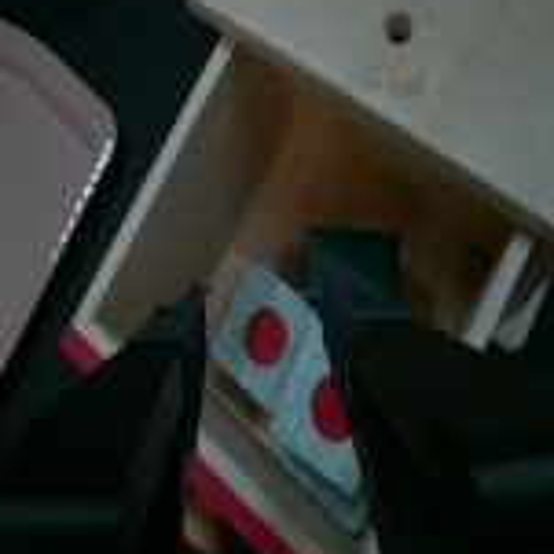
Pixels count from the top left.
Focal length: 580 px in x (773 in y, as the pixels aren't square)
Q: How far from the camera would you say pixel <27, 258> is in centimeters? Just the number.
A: 30.4
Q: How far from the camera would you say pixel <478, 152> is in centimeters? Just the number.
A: 17.6
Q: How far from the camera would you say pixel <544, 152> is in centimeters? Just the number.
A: 17.3
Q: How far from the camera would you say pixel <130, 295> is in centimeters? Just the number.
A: 21.7
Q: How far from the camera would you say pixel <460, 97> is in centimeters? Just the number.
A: 18.0
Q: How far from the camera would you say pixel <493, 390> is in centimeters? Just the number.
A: 9.3
